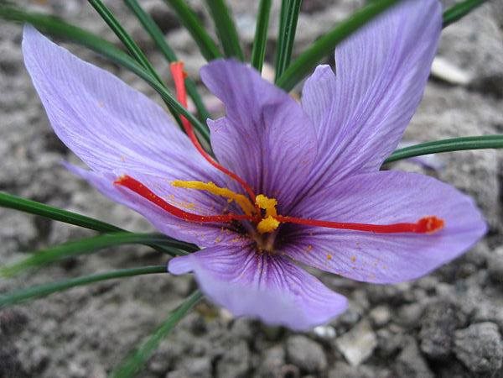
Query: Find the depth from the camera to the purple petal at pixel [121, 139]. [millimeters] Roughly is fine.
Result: 145
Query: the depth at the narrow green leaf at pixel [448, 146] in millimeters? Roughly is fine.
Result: 136
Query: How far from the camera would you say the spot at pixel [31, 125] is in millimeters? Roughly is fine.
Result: 229
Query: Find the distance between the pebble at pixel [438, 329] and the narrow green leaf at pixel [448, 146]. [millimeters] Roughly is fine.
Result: 49
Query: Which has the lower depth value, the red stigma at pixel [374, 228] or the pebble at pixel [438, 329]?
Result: red stigma
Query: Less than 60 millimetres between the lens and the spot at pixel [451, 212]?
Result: No.
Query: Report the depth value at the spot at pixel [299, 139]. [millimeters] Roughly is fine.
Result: 137
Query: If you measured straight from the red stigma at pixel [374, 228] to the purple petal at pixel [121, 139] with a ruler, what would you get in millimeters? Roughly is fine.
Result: 47
